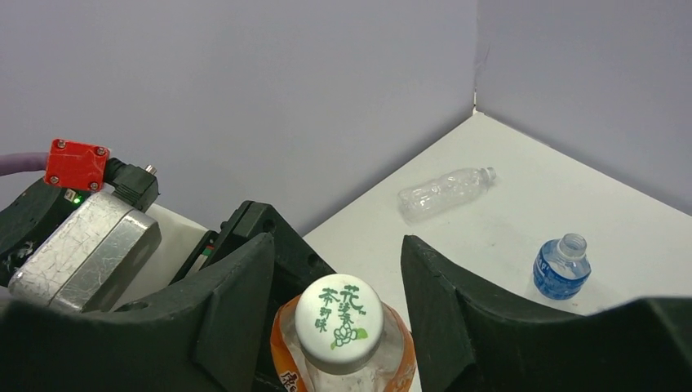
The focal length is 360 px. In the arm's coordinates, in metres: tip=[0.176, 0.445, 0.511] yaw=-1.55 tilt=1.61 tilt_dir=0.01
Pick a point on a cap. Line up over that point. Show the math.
Cap: at (339, 314)
Where the gripper would land: below the picture
Gap right in the picture ~ 0.005 m
Gap up in the picture ~ -0.038 m, after correcting for the viewing angle (in raw pixels, the point is above the landing spot)
Picture right, in the arm's axes = (cos(yaw), sin(yaw)) = (cos(-1.55), sin(-1.55)) = (0.021, -1.000)
Picture up, in the arm's axes = (-sin(yaw), cos(yaw)) = (1.000, 0.021)
Move = gap right * picture right + gap up * picture up = 0.005 * (0.021, -1.000) + (-0.038) * (1.000, 0.021) = (-0.038, -0.006) m
Target = tip + move = (0.176, 0.445) + (-0.038, -0.006) = (0.138, 0.439) m
Distance to move = sqrt((-0.038)**2 + (-0.006)**2) = 0.038 m
Already lined up (within 0.02 m)? 0.038 >= 0.02, so no
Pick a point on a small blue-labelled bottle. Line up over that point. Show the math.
Small blue-labelled bottle: at (561, 265)
Where the gripper would land: below the picture
Gap right in the picture ~ 0.211 m
Gap up in the picture ~ 0.148 m
Picture right, in the arm's axes = (cos(yaw), sin(yaw)) = (cos(-1.55), sin(-1.55)) = (0.021, -1.000)
Picture up, in the arm's axes = (-sin(yaw), cos(yaw)) = (1.000, 0.021)
Move = gap right * picture right + gap up * picture up = 0.211 * (0.021, -1.000) + 0.148 * (1.000, 0.021) = (0.152, -0.208) m
Target = tip + move = (0.176, 0.445) + (0.152, -0.208) = (0.328, 0.237) m
Distance to move = sqrt(0.152**2 + (-0.208)**2) = 0.258 m
Already lined up (within 0.02 m)? 0.258 >= 0.02, so no
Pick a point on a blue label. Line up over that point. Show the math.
Blue label: at (558, 287)
Where the gripper would land: below the picture
Gap right in the picture ~ 0.211 m
Gap up in the picture ~ 0.136 m
Picture right, in the arm's axes = (cos(yaw), sin(yaw)) = (cos(-1.55), sin(-1.55)) = (0.021, -1.000)
Picture up, in the arm's axes = (-sin(yaw), cos(yaw)) = (1.000, 0.021)
Move = gap right * picture right + gap up * picture up = 0.211 * (0.021, -1.000) + 0.136 * (1.000, 0.021) = (0.140, -0.208) m
Target = tip + move = (0.176, 0.445) + (0.140, -0.208) = (0.316, 0.237) m
Distance to move = sqrt(0.140**2 + (-0.208)**2) = 0.251 m
Already lined up (within 0.02 m)? 0.251 >= 0.02, so no
